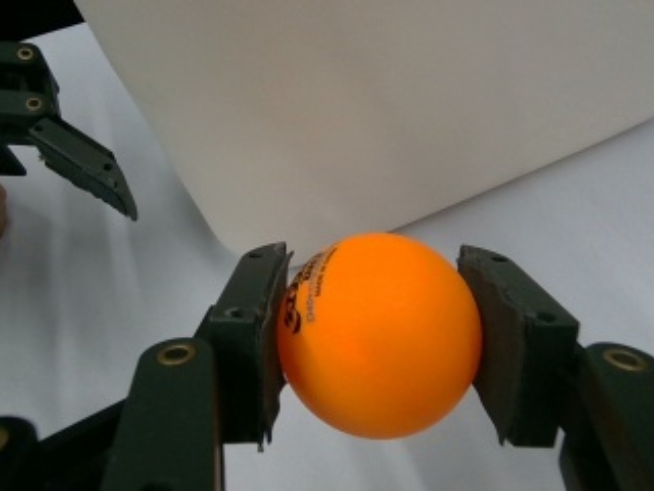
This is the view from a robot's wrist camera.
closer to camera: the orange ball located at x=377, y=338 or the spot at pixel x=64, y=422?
orange ball located at x=377, y=338
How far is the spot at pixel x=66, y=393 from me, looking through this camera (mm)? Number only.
183
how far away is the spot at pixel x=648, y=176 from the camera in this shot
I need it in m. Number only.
0.210
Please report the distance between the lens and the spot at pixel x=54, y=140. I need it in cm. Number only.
15.2
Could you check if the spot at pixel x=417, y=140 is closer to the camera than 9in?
yes
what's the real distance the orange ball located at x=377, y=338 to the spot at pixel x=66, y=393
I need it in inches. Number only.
6.9
